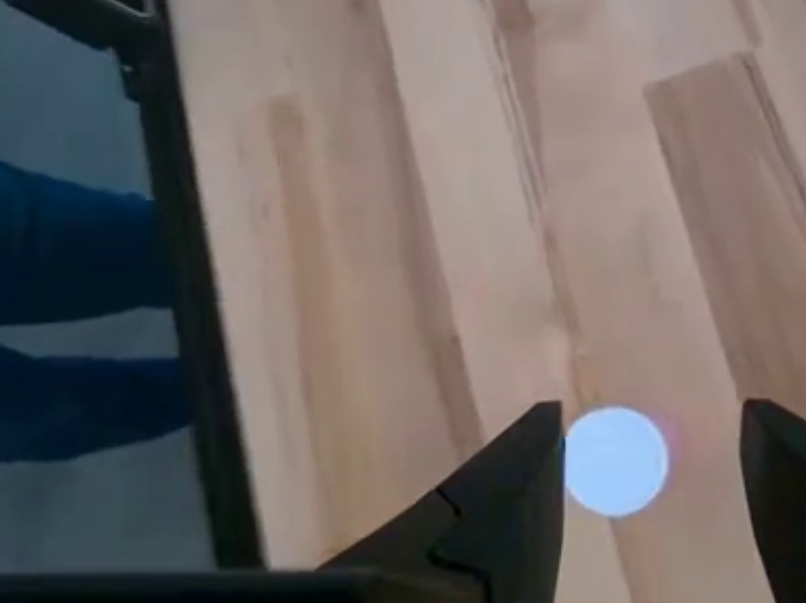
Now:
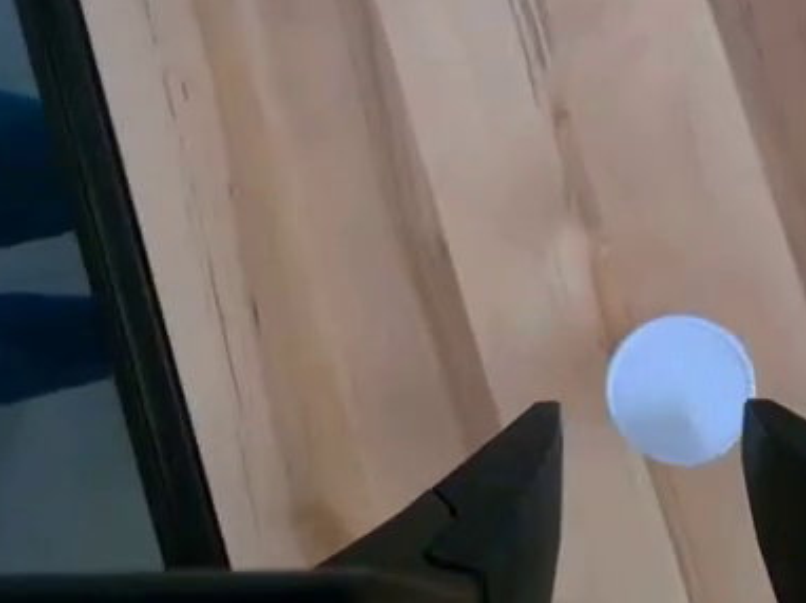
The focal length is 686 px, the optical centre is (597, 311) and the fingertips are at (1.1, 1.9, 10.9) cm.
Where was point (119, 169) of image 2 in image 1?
[208, 266]
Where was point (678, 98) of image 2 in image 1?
[640, 233]
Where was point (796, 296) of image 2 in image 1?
[730, 392]
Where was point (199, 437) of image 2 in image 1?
[255, 483]
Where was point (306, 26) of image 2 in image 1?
[361, 166]
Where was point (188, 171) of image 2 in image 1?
[262, 272]
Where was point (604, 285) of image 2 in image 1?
[580, 379]
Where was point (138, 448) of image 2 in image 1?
[209, 493]
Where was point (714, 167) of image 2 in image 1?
[667, 289]
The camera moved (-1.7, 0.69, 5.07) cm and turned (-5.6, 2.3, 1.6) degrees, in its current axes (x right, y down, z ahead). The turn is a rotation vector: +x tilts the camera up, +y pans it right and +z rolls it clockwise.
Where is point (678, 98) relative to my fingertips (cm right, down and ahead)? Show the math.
Same point in image 1: (640, 233)
Lens distortion: small
Corrected for the turn = (640, 233) rotated by (5.6, -2.3, -1.6) degrees = (610, 163)
Shift in x = 610 - 678 = -68 px
Pixels from centre = 610 - 597 = 13 px
Depth = (focal length · move right - pixels from centre · move ahead) / shift = (686 · (-1.7) - 13 · 5.07) / (-68) = (-1166.2 - 65.91) / (-68) = -1232.11 / (-68) = 18.1 cm
Right of the camera = (x - centre x) · depth / focal length = (678 - 597) · 18.1 / 686 = 2.1 cm
Down from the camera = (y - centre y) · depth / focal length = (98 - 311) · 18.1 / 686 = -5.6 cm
From the fingertips = (right, down, depth) - fingertips = (2.1, -5.6, 18.1) - (1.1, 1.9, 10.9) = (1.0, -7.5, 7.2) cm
Between the fingers? no
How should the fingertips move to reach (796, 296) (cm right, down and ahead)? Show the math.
Same point in image 1: (730, 392)
Lens distortion: small
Corrected for the turn = (730, 392) rotated by (5.6, -2.3, -1.6) degrees = (702, 321)
Shift in x = 702 - 796 = -94 px
Pixels from centre = 702 - 597 = 105 px
Depth = (focal length · move right - pixels from centre · move ahead) / shift = (686 · (-1.7) - 105 · 5.07) / (-94) = (-1166.2 - 532.35) / (-94) = -1698.55 / (-94) = 18.1 cm
Right of the camera = (x - centre x) · depth / focal length = (796 - 597) · 18.1 / 686 = 5.3 cm
Down from the camera = (y - centre y) · depth / focal length = (296 - 311) · 18.1 / 686 = -0.4 cm
From the fingertips = (right, down, depth) - fingertips = (5.3, -0.4, 18.1) - (1.1, 1.9, 10.9) = (4.2, -2.3, 7.2) cm
Between the fingers? no
